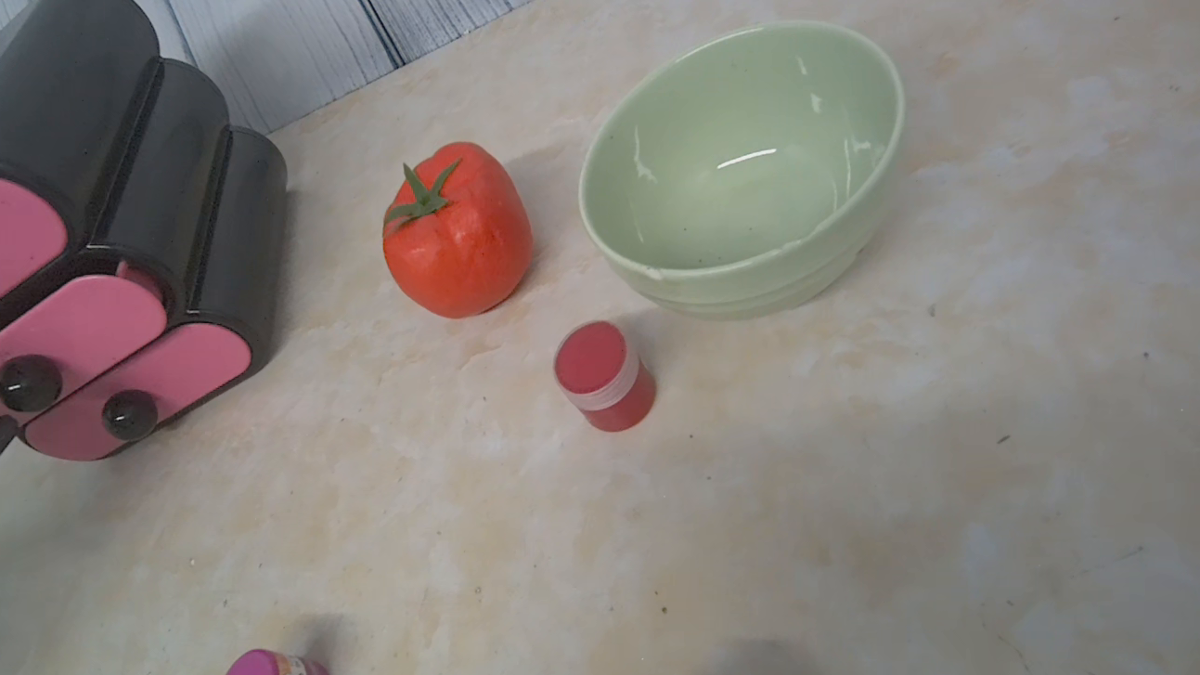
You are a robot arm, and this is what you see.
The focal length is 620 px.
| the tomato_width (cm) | 7 |
